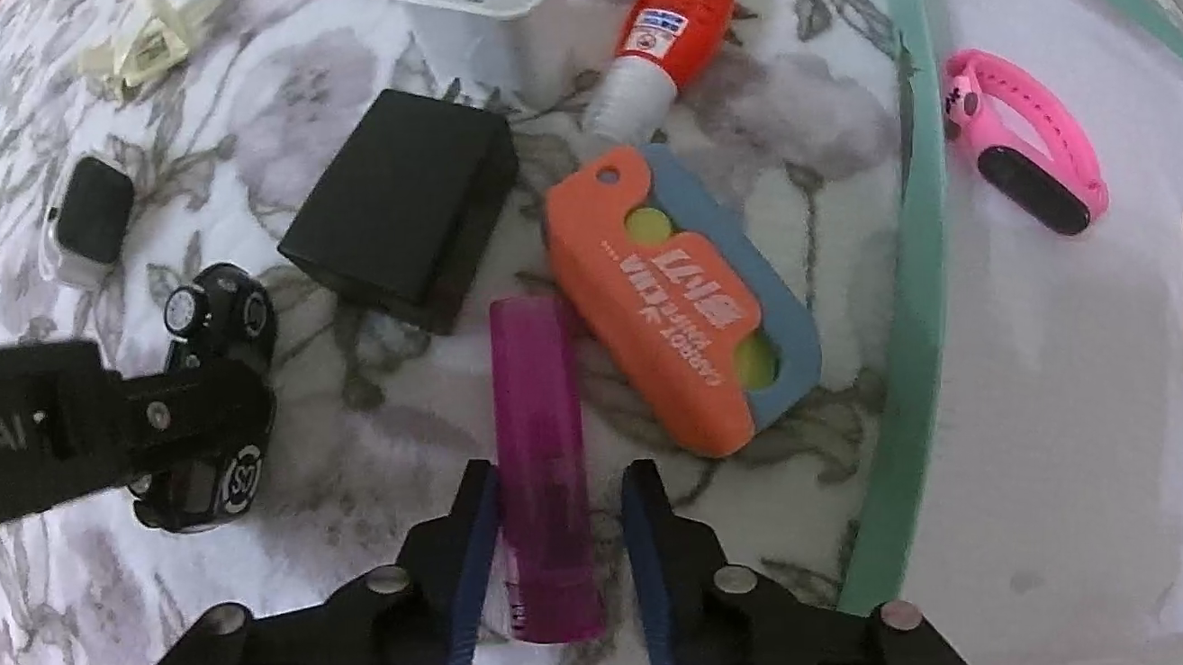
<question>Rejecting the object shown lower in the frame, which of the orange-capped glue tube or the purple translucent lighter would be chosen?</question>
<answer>the orange-capped glue tube</answer>
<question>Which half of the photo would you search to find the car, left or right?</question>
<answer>left</answer>
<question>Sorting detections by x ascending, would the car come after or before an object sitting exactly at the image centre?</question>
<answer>before</answer>
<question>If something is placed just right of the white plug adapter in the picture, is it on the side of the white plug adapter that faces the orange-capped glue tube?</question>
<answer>yes</answer>
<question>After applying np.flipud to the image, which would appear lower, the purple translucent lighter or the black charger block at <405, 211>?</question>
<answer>the black charger block</answer>
